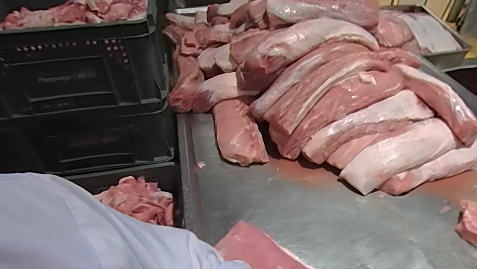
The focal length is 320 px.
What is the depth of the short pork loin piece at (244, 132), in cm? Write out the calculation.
Edge pixels: (227, 100), (247, 166)
True size ≈ 23.2 cm
Size in the image = √((247 − 227)² + (166 − 100)²) = 69 px
Depth = focal length × true size / size in the image = 320 × 23.2 / 69 = 107.6 cm
